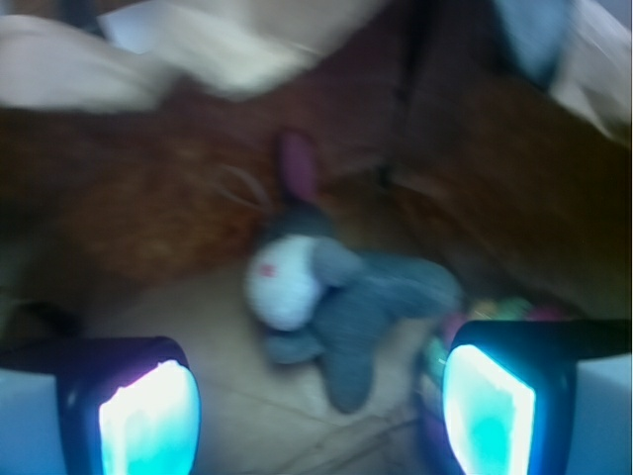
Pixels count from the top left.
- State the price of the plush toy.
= Can't tell from the photo.
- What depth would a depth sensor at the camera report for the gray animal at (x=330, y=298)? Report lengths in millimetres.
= 96
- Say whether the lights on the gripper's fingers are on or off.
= The lights on the gripper's fingers are on.
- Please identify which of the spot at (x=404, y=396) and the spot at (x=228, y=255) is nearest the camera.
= spot at (x=404, y=396)
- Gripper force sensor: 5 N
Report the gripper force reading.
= 5 N
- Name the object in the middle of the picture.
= It is a stuffed toy animal with long ears.
